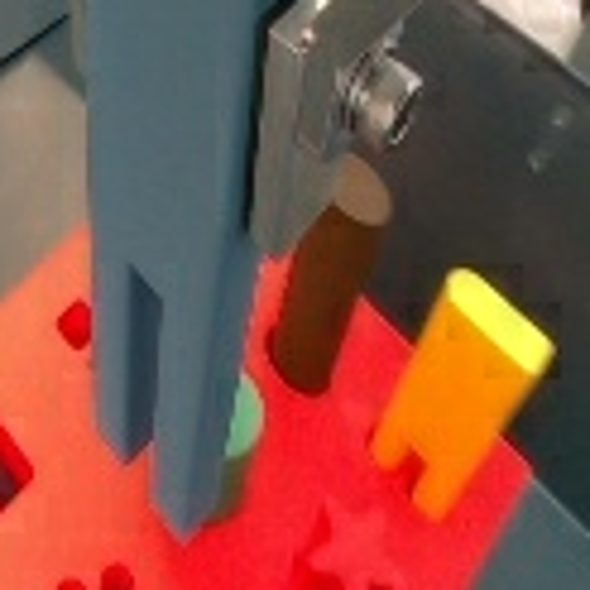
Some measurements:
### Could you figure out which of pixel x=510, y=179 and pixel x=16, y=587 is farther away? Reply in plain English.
Pixel x=510, y=179.

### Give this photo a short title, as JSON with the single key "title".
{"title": "Blue-grey gripper over a red board with colourful pegs"}

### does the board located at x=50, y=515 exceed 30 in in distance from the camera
No

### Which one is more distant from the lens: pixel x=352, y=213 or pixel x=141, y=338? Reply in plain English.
Looks like pixel x=352, y=213.

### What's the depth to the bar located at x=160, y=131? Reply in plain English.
Approximately 5.4 in.

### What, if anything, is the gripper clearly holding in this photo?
It isn't clearly holding anything, though it partly hides a green-topped piece behind it.

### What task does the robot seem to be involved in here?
Placing or removing shaped pegs in a board

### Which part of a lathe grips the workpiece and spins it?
The chuck

